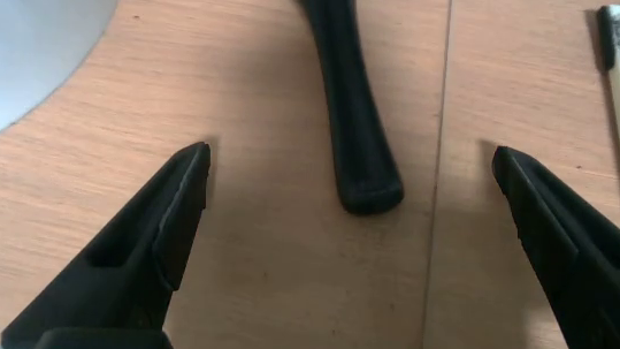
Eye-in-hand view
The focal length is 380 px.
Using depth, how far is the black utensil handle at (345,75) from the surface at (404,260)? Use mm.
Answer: 69
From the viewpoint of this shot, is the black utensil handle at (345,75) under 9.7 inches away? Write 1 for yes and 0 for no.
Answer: 1
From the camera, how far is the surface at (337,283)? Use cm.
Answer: 12.5
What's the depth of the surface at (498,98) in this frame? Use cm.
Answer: 14.4
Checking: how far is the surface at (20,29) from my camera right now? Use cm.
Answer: 13.2
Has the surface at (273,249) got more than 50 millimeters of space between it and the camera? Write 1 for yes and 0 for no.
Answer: 1
